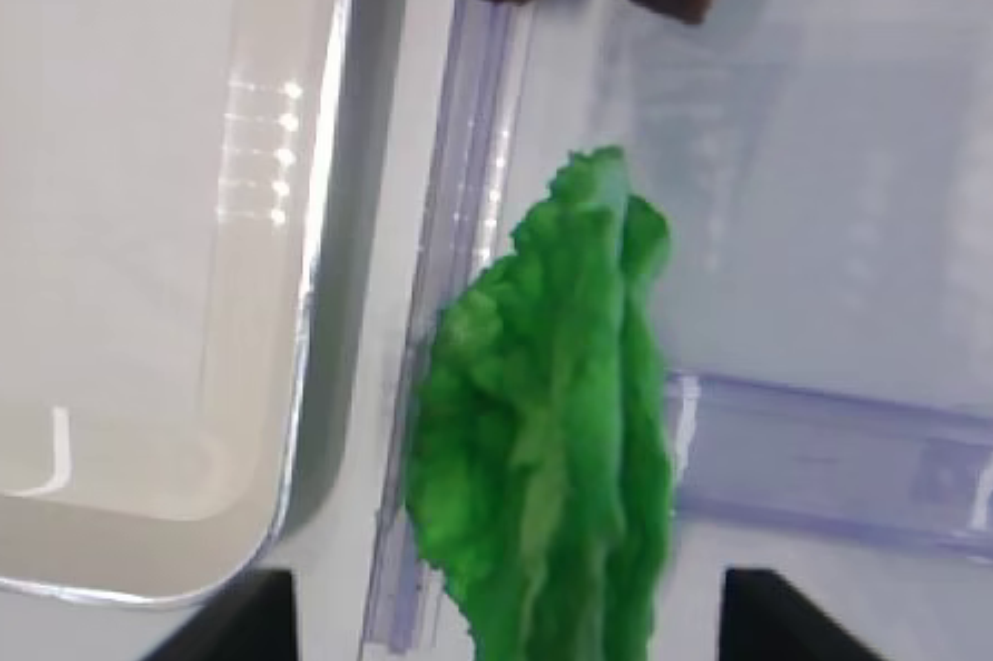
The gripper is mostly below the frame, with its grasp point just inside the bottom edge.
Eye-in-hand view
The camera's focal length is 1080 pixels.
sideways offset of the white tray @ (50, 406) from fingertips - left 102 mm
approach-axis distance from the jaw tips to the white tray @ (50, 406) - 125 mm
